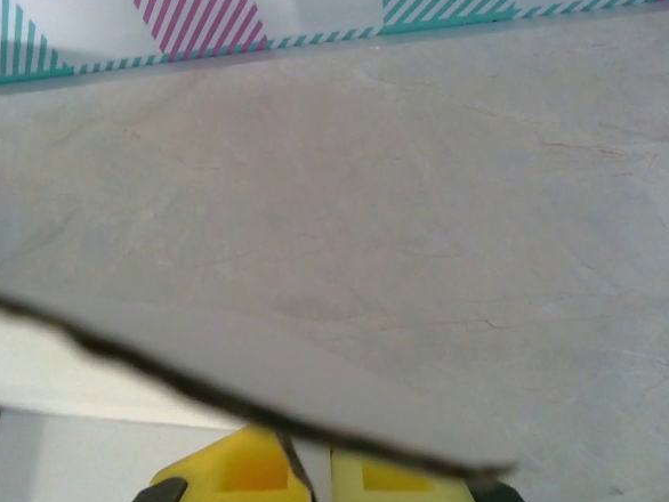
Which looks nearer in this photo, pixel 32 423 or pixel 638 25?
pixel 32 423

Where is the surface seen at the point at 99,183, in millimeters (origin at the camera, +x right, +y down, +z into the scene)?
(-156, -45, 291)

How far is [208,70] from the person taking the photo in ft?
1.057

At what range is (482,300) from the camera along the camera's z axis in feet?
0.712

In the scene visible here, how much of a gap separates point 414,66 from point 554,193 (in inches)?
4.78

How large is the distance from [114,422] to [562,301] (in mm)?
225

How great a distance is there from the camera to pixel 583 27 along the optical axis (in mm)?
283

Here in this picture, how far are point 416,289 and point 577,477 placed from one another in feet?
0.334

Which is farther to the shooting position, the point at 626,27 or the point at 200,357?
the point at 626,27

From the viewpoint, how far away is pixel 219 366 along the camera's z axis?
8.09 inches

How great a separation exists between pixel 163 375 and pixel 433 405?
0.124 meters

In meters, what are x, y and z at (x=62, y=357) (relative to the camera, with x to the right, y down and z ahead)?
(-0.132, 0.052, 0.210)

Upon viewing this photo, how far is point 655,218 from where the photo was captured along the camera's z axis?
0.222 meters

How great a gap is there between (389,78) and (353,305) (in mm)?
154

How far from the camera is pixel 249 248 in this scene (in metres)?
0.251

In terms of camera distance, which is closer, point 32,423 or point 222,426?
point 222,426

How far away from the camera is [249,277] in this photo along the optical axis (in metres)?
0.243

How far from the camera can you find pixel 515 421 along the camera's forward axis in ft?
0.628

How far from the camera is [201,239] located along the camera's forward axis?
259 mm

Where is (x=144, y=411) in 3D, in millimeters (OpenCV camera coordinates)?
(-91, 77, 209)

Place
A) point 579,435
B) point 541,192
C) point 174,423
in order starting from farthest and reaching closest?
point 541,192 > point 174,423 > point 579,435

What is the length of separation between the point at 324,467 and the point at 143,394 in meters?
0.166

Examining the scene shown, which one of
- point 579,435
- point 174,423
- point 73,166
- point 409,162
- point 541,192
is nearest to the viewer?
point 579,435
